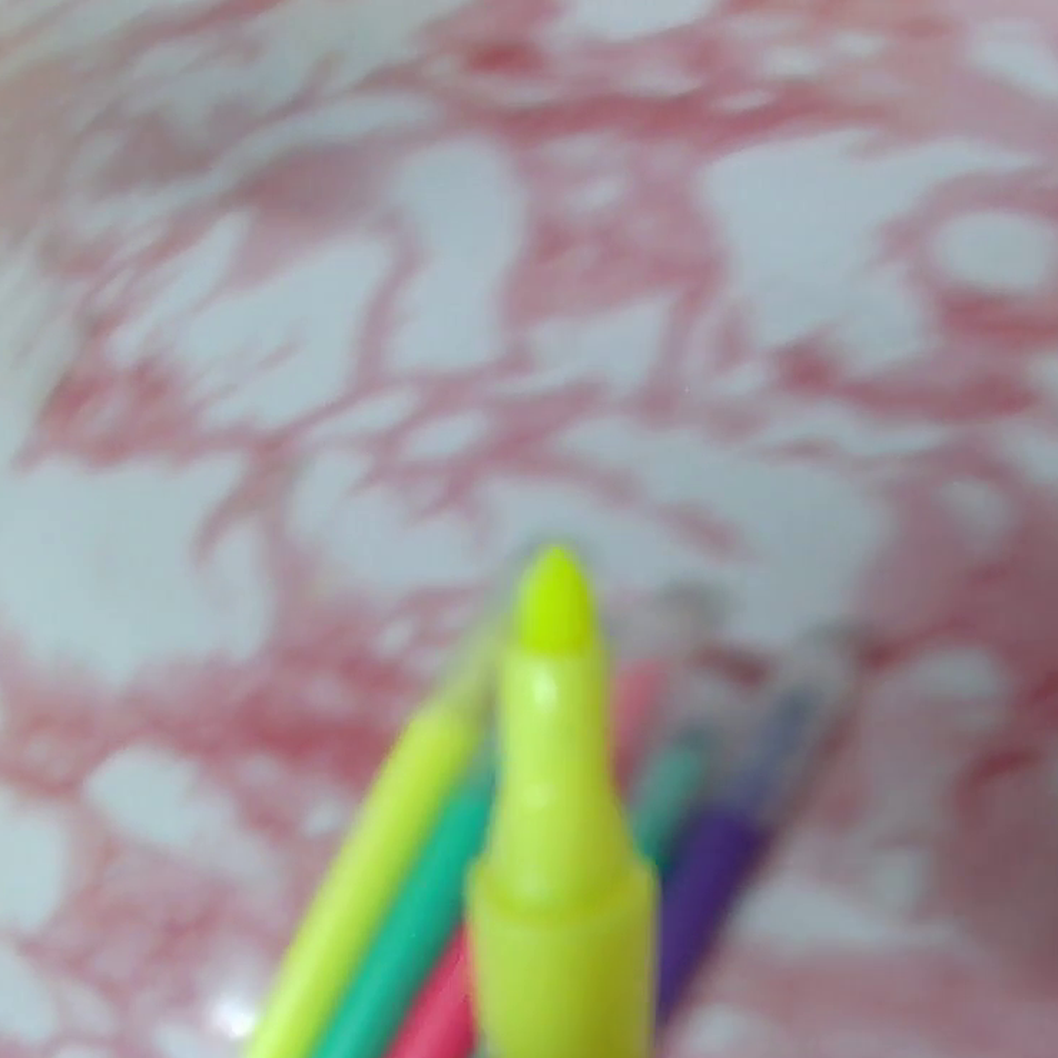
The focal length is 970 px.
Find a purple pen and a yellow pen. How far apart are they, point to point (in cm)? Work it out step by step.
Purple pen: at (808, 692), depth: about 18.6 cm
Yellow pen: at (559, 885), depth: about 7.0 cm
Offset across the image: about 4.9 cm
Depth offset = 18.6 - 7.0 = 11.6 cm
Distance = sqrt(offset across the image^2 + depth offset^2) = sqrt(4.9^2 + 11.6^2) = 12.6 cm
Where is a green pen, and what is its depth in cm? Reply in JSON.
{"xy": [425, 911], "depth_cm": 18.8}
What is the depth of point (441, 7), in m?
0.255
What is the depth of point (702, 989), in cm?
18.2
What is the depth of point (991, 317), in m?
0.189
